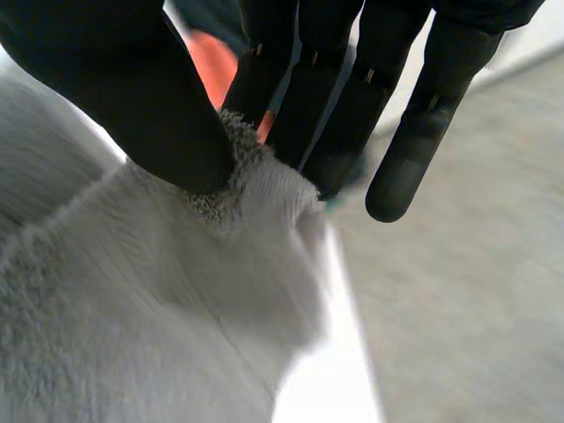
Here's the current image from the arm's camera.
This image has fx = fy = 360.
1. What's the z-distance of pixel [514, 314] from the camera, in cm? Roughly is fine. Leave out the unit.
55
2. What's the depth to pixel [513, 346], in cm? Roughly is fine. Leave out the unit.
53
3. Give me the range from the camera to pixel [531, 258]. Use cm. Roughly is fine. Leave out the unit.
58
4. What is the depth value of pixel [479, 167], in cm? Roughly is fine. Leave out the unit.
70
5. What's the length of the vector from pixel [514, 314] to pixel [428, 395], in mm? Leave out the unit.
178
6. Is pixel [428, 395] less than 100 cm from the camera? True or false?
true
